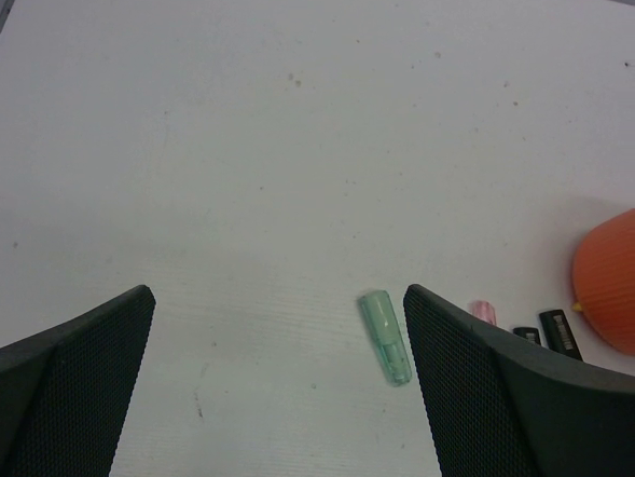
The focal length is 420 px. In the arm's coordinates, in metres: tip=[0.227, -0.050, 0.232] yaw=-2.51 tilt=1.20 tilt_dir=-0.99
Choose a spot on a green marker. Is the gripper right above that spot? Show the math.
Green marker: at (377, 308)
Where the gripper would land: (249, 366)
Error right in the picture ~ 0.112 m
Error up in the picture ~ 0.052 m
Picture right, in the arm's axes = (cos(yaw), sin(yaw)) = (cos(-2.51), sin(-2.51)) = (-0.807, -0.590)
Picture up, in the arm's axes = (-sin(yaw), cos(yaw)) = (0.590, -0.807)
Move = error right * picture right + error up * picture up = 0.112 * (-0.807, -0.590) + 0.052 * (0.590, -0.807) = (-0.060, -0.108) m
Goal = tip + move = (0.227, -0.050) + (-0.060, -0.108) = (0.167, -0.158) m
Distance to move = sqrt((-0.060)**2 + (-0.108)**2) = 0.124 m
Lined up (within 0.02 m)? 0.124 >= 0.02, so no
